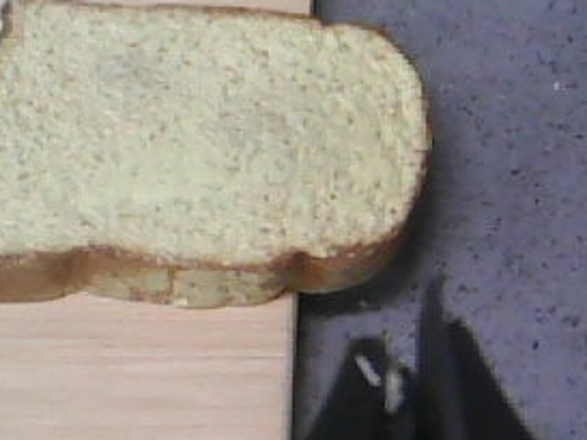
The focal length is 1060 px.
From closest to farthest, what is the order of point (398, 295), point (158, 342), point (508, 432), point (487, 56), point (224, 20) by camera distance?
point (508, 432), point (158, 342), point (398, 295), point (224, 20), point (487, 56)

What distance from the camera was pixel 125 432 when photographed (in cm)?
28.9

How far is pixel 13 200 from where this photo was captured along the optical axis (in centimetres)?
31.7

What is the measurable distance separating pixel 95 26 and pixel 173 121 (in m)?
0.053

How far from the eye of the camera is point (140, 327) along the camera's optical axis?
0.310m

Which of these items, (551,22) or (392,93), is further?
(551,22)

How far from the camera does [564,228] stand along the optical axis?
347mm

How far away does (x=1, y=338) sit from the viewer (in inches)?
12.17

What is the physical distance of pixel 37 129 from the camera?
1.097 feet

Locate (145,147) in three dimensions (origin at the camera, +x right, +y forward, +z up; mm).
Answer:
(-45, 329, 23)

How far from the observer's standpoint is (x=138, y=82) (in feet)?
1.135

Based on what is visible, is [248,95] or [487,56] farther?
[487,56]

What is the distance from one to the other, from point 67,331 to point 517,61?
19.6 centimetres

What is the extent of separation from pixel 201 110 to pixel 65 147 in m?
0.042

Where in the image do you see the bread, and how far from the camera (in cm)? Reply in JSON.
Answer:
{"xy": [185, 153], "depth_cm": 32.6}

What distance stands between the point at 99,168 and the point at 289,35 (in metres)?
0.080

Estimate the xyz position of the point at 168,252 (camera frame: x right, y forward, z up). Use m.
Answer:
(-0.035, 0.303, -0.009)

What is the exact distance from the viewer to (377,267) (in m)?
0.309
